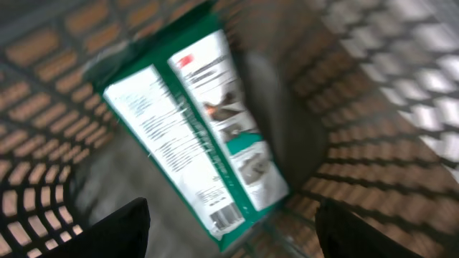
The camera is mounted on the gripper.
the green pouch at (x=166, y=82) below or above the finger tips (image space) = above
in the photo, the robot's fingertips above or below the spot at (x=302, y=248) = above
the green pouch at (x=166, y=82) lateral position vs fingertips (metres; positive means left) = 0.06
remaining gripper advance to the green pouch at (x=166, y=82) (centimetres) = 16
